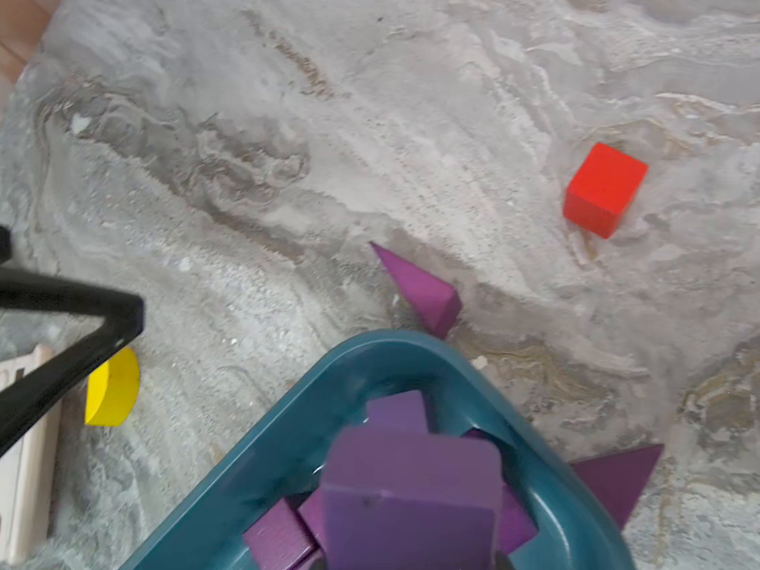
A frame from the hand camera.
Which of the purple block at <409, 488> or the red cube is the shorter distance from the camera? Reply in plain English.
The purple block is in front.
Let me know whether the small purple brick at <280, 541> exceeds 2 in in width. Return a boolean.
False
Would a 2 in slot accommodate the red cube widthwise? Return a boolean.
True
